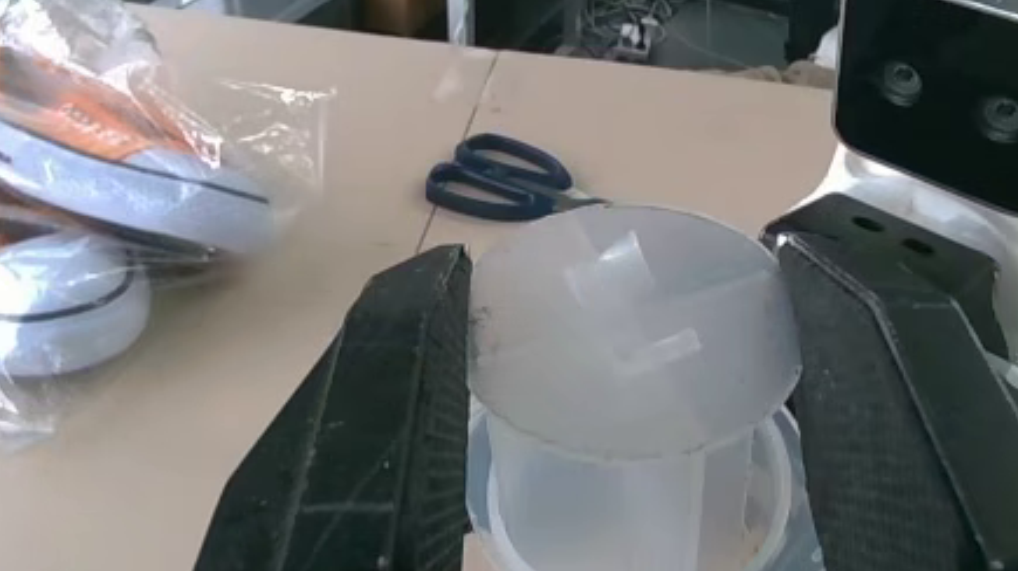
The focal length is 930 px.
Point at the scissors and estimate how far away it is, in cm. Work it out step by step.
Position in the image: (499, 179)
Endpoints: (439, 164), (595, 203)
Size in pixels = sqrt((595 - 439)^2 + (203 - 164)^2) = 161 px
Actual size: about 9.1 cm
Depth = focal length * actual size / size in pixels = 930 * 9.1 / 161 = 52.6 cm
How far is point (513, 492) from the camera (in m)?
0.110
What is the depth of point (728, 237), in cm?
13.0
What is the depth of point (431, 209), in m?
0.503
